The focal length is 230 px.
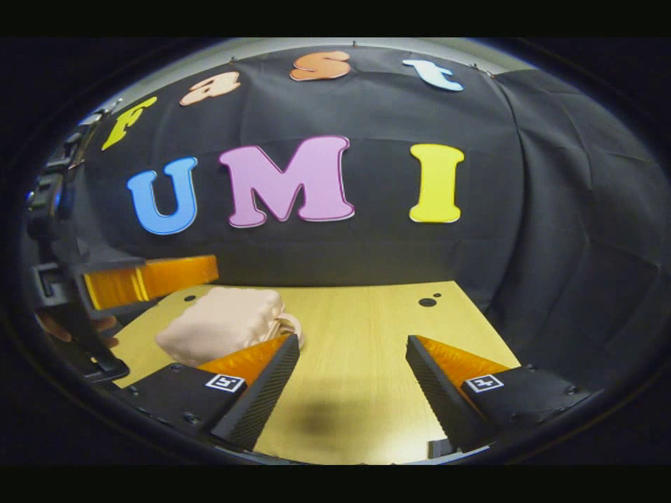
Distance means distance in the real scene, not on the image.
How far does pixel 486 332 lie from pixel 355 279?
442 mm

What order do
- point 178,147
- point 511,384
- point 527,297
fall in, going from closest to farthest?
point 511,384, point 178,147, point 527,297

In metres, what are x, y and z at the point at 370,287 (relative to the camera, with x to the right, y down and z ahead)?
(0.117, 0.139, 0.741)

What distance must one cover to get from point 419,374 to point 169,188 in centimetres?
81.2

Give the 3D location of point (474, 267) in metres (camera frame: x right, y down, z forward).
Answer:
(0.489, 0.061, 0.676)

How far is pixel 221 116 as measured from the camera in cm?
50.7

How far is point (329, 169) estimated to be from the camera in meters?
0.569

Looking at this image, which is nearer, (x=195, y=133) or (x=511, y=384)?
(x=511, y=384)

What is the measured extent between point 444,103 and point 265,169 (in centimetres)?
59.5

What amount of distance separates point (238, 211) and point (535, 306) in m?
1.087

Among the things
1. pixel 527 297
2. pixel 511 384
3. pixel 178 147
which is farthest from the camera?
pixel 527 297

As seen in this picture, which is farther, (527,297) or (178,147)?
(527,297)

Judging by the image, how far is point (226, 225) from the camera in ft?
2.081

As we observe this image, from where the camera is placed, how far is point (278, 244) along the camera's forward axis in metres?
0.664

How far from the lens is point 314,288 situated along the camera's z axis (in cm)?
76.9

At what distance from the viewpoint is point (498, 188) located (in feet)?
1.859

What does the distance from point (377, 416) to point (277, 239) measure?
1.894 ft

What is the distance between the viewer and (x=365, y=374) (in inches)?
15.19

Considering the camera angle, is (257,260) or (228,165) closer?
(228,165)

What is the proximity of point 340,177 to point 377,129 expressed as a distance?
19.1 cm

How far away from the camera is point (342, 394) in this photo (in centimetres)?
34.0

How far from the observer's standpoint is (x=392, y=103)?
1.619ft

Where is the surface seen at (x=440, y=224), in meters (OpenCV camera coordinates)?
(0.318, -0.095, 0.618)
